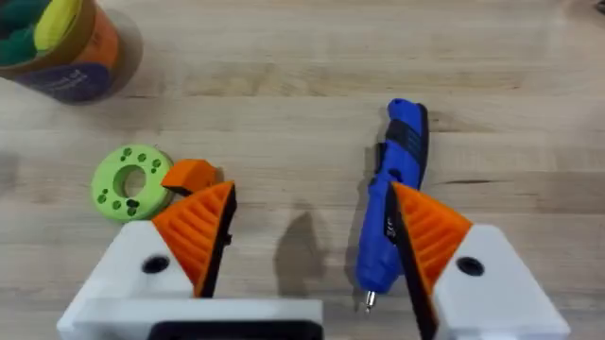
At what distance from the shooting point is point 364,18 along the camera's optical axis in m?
0.439

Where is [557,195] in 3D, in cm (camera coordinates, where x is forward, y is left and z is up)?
(37.4, -27.2, -3.2)

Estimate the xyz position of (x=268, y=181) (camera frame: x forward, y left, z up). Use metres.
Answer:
(0.392, 0.043, -0.019)

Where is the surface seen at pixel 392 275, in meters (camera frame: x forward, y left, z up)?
(0.325, -0.081, -0.104)

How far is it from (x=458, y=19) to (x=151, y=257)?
0.450 m

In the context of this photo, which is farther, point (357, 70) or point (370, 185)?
point (357, 70)

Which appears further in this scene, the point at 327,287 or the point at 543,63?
the point at 543,63

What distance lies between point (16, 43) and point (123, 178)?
0.560 feet

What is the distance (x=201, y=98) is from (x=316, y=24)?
6.78 inches

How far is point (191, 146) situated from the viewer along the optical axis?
1.336ft

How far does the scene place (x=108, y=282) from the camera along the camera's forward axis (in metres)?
0.114

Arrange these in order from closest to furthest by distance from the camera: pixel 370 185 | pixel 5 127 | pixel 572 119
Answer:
pixel 370 185
pixel 572 119
pixel 5 127

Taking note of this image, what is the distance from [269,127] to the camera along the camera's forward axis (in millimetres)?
408

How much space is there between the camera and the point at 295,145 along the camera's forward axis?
0.401 metres

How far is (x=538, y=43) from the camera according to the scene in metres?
0.419

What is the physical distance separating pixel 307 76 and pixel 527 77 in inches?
10.25

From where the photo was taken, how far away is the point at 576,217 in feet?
1.207

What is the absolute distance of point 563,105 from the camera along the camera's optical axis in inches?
15.70

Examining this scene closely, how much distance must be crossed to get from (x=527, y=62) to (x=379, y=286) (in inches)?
12.61

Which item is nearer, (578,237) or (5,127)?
(578,237)

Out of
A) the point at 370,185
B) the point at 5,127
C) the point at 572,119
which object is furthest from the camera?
the point at 5,127

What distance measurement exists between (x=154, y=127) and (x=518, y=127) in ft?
1.395

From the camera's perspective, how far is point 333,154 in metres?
0.397
